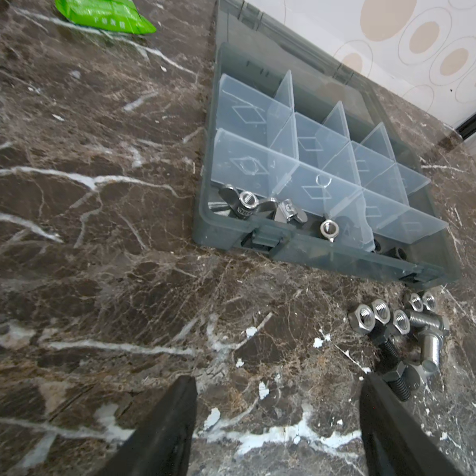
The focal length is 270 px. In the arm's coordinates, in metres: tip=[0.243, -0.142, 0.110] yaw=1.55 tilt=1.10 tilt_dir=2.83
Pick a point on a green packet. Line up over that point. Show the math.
Green packet: pixel (113, 15)
Spot straight below the gripper: (194, 405)
Offset right in the image: about -0.130 m
Offset up in the image: about 0.303 m
Image right, in the arm's axes = (cos(yaw), sin(yaw)) = (cos(1.55), sin(1.55)) = (0.021, 1.000)
Image up, in the arm's axes = (-sin(yaw), cos(yaw)) = (-1.000, 0.021)
Move = offset right * image right + offset up * image up = -0.130 * (0.021, 1.000) + 0.303 * (-1.000, 0.021) = (-0.306, -0.124) m
Target = tip + move = (0.243, -0.142) + (-0.306, -0.124) = (-0.063, -0.266) m
Length of the move = sqrt((-0.306)^2 + (-0.124)^2) = 0.330 m
Already lined up (within 0.02 m)? 0.330 >= 0.02, so no
